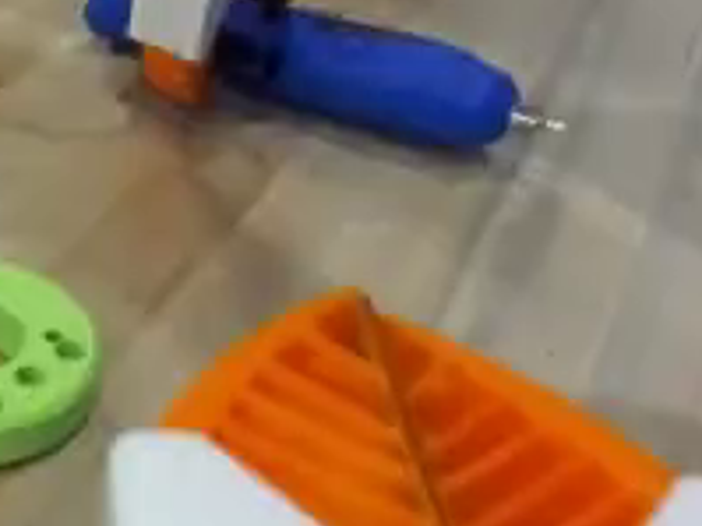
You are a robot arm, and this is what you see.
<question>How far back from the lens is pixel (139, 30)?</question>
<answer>535 mm</answer>
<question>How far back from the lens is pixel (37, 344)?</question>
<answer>407 mm</answer>
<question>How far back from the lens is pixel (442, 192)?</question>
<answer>581 mm</answer>
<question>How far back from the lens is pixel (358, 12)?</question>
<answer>724 mm</answer>
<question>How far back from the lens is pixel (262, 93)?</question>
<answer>615 mm</answer>
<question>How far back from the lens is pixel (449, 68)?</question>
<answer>588 mm</answer>
